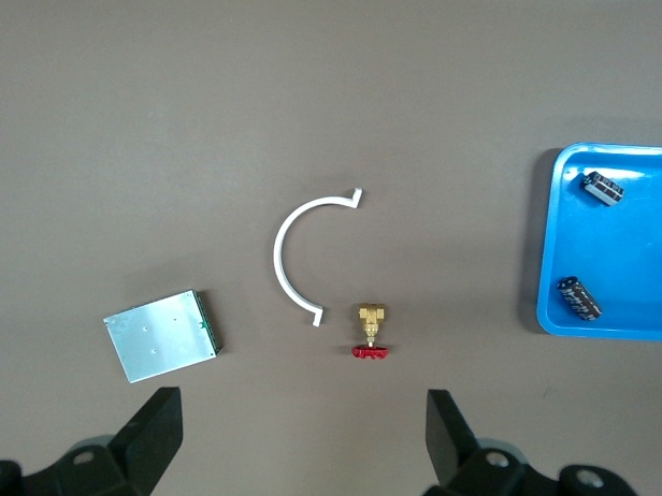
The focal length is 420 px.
The picture puts the tray at pixel (610,261) at a depth of 0.592 meters.
The distance between the lens and point (264,128) is 0.574 meters.
The estimated depth of point (315,201) from the camera is 0.562 meters.
Looking through the camera, point (86,452) is about 0.103 meters away.
In camera coordinates, point (651,308) has a depth of 0.598 meters.
The picture puts point (517,314) at a depth of 0.602 meters.
